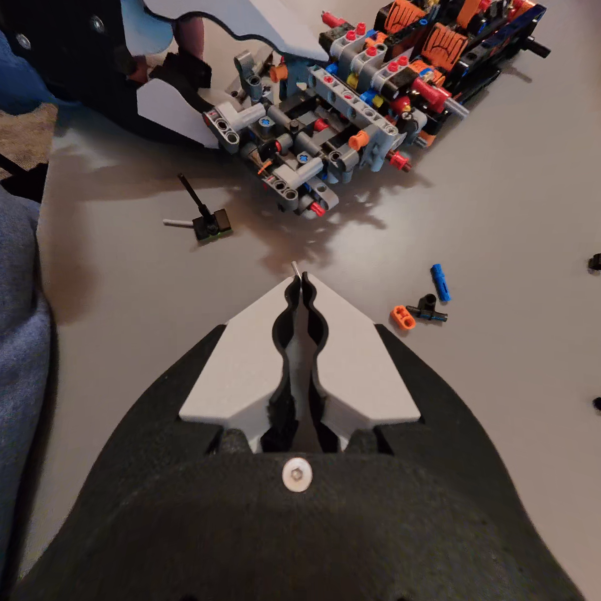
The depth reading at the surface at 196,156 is 197 millimetres.
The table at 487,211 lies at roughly 169 millimetres from the camera.
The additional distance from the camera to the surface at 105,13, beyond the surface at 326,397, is 54 millimetres.
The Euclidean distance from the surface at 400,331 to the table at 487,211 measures 103 millimetres.
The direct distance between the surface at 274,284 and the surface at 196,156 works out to 123 millimetres.
